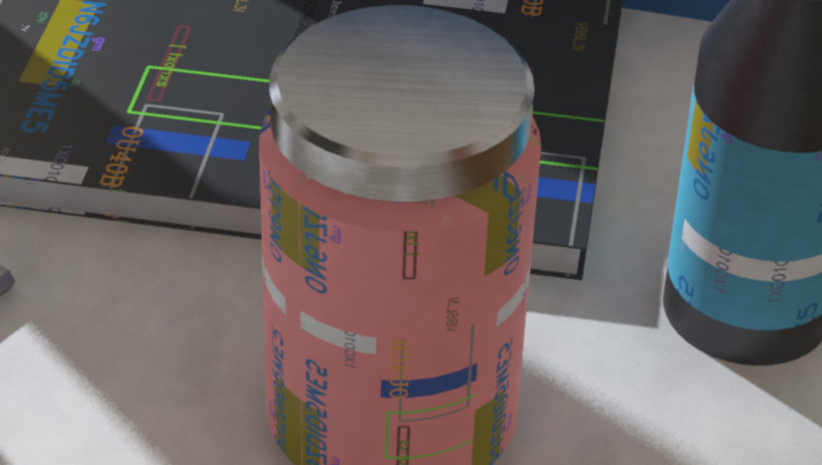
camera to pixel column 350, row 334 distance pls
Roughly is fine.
~526mm
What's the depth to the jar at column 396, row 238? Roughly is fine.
~502mm
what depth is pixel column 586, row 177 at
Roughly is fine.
~660mm
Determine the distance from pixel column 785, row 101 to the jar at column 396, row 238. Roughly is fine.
~122mm
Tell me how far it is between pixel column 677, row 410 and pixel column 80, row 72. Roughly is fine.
~238mm
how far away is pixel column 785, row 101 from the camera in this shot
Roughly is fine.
~553mm
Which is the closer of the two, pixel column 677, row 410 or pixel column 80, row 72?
Pixel column 677, row 410
